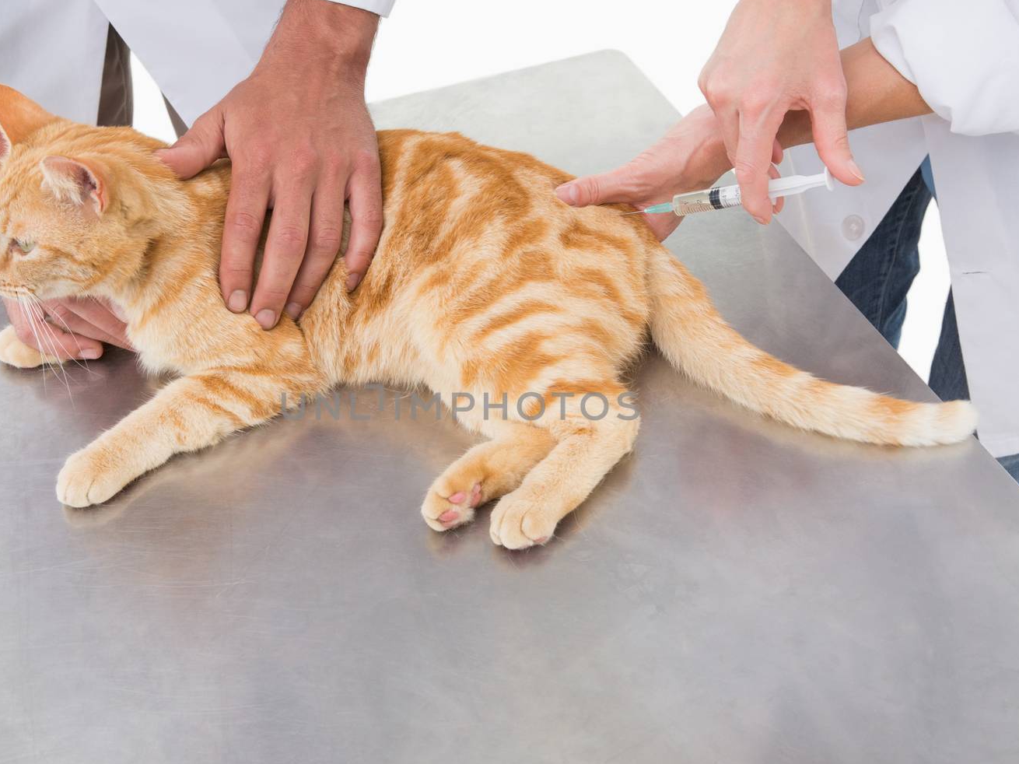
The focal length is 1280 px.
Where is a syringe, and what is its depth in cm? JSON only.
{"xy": [734, 194], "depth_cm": 63.3}
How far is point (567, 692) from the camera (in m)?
0.501
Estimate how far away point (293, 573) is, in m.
0.553
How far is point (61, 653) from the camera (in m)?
0.528
